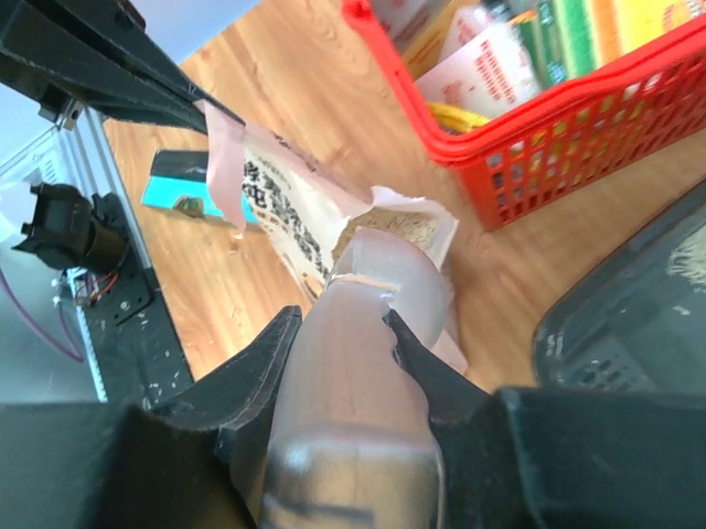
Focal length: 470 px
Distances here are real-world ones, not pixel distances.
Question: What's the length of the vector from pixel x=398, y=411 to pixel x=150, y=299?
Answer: about 599 millimeters

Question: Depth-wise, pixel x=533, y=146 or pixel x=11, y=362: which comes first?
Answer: pixel x=533, y=146

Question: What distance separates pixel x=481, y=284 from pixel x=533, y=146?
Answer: about 191 millimeters

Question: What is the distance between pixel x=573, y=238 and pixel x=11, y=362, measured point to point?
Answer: about 745 millimeters

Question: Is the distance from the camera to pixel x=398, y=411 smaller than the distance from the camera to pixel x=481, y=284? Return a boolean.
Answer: true

